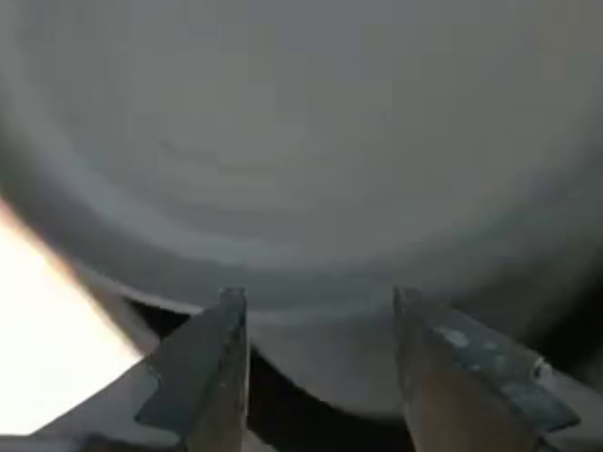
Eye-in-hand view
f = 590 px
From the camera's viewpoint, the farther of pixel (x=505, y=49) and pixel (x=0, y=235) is pixel (x=0, y=235).
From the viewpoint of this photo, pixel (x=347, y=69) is 183 mm away.
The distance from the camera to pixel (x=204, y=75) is 196 mm.
